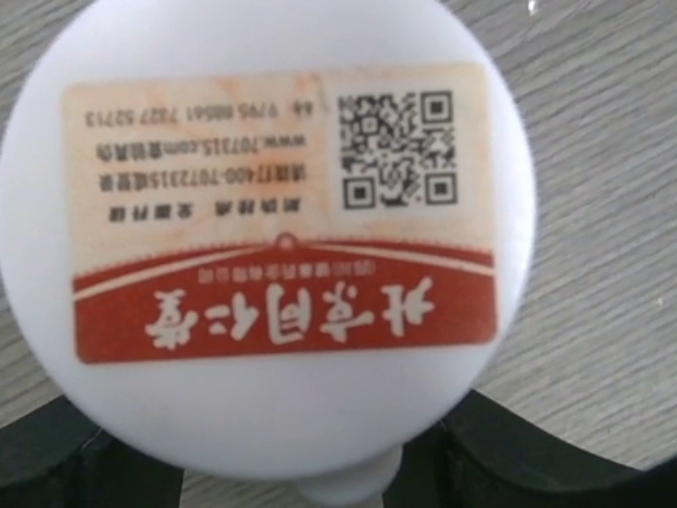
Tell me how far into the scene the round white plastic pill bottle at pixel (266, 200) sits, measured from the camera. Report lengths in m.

0.071

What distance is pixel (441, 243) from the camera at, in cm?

7.3

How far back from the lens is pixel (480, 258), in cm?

7.3

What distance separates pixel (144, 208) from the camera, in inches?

2.7

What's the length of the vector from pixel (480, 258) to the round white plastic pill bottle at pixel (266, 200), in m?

0.024

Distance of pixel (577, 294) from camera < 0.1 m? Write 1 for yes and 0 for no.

0

